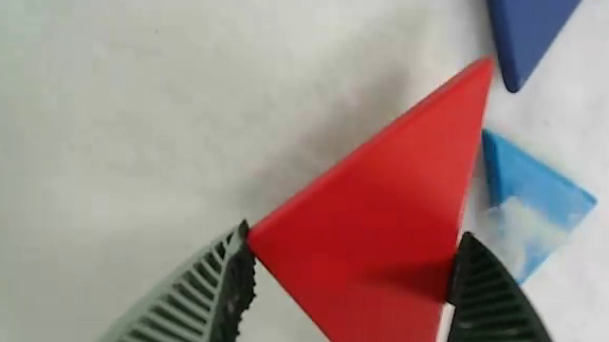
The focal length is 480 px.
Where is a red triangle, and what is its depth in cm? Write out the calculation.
Location: (360, 247)
Endpoints: (287, 202), (456, 239)
Apparent span = √((456 - 287)² + (239 - 202)²) = 173 px
Physical span ≈ 4.0 cm
Distance from the camera = focal length × physical span / apparent span = 480 × 4.0 / 173 = 11.1 cm
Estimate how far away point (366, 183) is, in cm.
10.5
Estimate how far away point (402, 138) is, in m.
0.10
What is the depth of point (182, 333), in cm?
8.8
